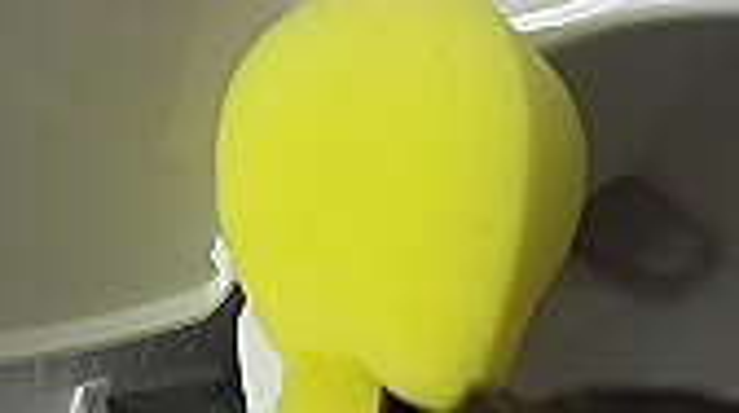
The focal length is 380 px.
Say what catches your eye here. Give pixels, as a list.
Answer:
- squeezed sponge (402,208)
- white bowl wall (648,142)

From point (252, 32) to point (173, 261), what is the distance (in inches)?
5.96

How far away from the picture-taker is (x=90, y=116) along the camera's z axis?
7.51 inches

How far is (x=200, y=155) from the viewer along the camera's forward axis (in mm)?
224

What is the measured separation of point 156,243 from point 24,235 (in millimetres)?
64

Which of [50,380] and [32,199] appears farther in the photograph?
[50,380]

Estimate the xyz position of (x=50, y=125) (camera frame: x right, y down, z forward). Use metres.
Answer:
(-0.151, -0.042, 0.186)

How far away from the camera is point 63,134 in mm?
190

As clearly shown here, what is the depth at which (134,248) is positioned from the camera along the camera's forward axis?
0.237m

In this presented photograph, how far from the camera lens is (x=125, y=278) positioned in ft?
0.797

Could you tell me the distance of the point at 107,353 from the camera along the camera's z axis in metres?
0.673

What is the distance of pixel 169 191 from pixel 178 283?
0.070 metres

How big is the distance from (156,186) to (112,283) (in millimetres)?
73

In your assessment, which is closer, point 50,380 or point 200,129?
point 200,129

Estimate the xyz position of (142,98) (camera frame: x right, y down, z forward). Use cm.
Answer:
(-11.0, -5.7, 19.6)

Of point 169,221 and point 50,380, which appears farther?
point 50,380

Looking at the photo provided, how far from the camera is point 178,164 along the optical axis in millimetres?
222

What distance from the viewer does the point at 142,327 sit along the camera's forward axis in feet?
0.822
